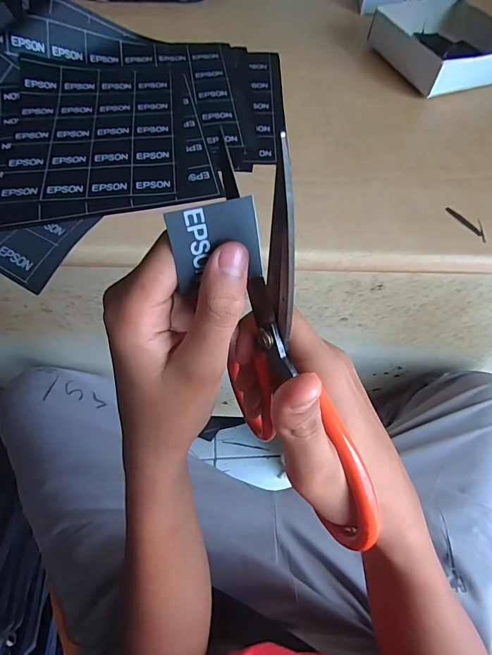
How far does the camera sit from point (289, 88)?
1.475 ft

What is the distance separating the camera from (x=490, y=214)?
36.0 centimetres

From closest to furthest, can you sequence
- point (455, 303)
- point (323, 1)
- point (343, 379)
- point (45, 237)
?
point (343, 379), point (45, 237), point (455, 303), point (323, 1)

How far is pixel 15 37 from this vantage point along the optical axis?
422 millimetres

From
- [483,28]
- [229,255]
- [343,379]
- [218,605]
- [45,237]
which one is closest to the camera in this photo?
[229,255]

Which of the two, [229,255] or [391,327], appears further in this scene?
[391,327]

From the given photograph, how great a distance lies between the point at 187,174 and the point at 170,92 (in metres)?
0.131

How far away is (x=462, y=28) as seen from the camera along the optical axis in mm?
504

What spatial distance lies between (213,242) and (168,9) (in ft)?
1.812

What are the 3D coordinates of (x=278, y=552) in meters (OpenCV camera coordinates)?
(0.034, 0.237, 0.413)

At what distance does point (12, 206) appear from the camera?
34.8cm

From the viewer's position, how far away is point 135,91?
435 mm

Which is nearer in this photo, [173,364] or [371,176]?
[173,364]

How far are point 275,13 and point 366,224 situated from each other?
40.9cm

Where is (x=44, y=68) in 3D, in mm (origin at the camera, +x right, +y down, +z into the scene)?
(-221, -285, 432)

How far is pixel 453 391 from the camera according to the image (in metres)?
0.538

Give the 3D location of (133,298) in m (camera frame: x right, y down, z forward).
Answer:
(-0.048, -0.012, 0.168)

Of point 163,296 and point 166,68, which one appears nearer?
point 163,296

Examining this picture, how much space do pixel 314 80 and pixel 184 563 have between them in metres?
0.505

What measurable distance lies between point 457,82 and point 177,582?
56.3cm

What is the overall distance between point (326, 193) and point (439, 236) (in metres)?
0.109

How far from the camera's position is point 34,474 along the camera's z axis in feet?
1.485

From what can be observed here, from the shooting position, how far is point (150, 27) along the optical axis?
0.526 meters
